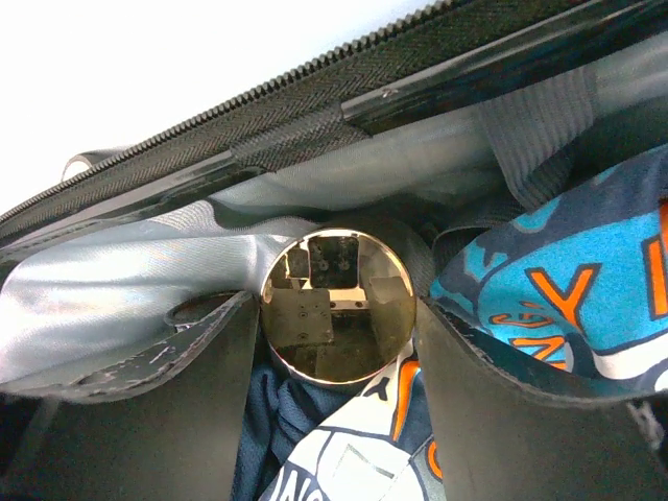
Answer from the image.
The off-center distance of the orange-blue printed garment @ (565, 282) from the gripper centerline is 2.2 inches right.
From the viewpoint of this photo, the orange-blue printed garment @ (565, 282) is 3.8 inches away.
